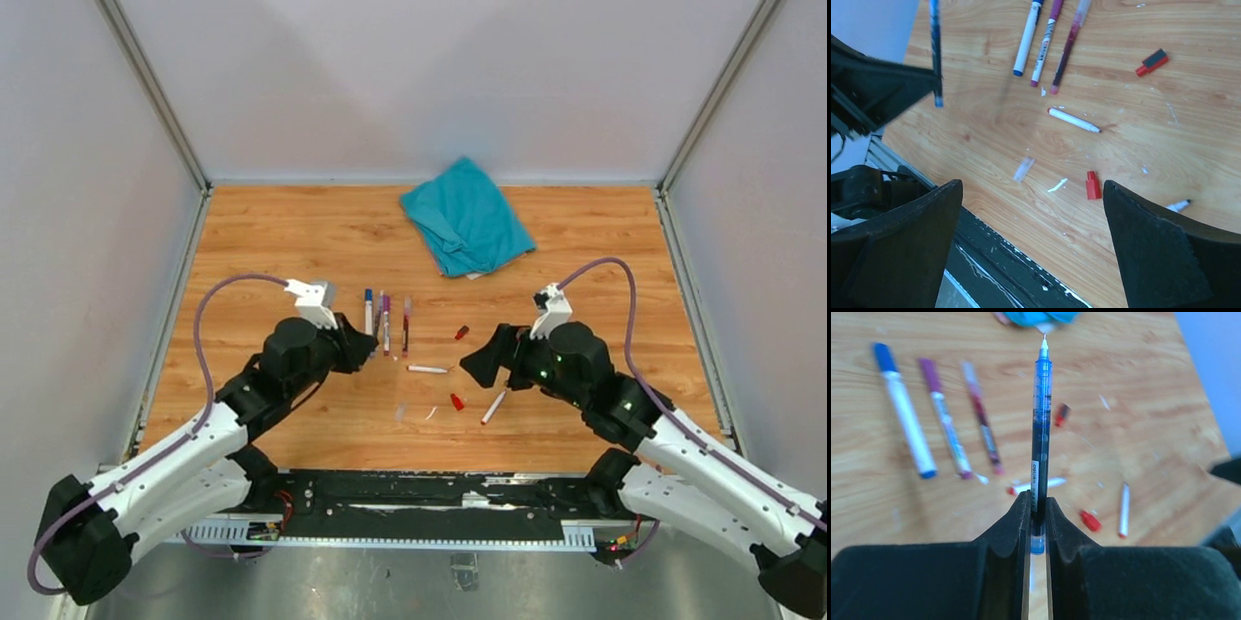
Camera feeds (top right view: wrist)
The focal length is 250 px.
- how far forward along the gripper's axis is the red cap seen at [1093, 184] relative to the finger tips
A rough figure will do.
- 0.08 meters.
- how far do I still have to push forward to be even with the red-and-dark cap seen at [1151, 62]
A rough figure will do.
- 0.17 meters.
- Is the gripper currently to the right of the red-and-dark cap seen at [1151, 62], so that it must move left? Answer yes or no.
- No.
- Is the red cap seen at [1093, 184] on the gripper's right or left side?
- Right.
